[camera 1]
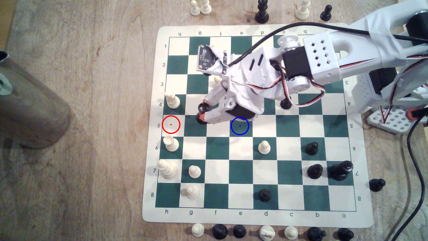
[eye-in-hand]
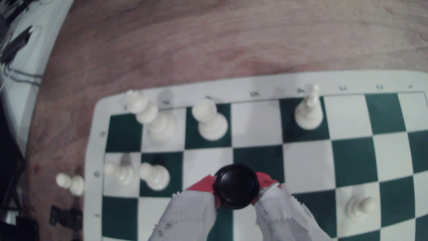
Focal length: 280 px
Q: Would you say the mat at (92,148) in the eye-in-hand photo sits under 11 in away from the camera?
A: yes
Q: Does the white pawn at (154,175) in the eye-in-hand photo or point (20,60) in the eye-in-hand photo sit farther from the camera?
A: point (20,60) in the eye-in-hand photo
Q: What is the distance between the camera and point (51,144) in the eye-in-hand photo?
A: about 9.4 in
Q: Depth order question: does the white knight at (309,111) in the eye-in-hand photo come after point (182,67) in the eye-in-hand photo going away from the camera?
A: no
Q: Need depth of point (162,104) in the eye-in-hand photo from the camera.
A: about 9.1 in
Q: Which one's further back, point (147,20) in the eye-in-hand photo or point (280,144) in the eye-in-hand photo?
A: point (147,20) in the eye-in-hand photo
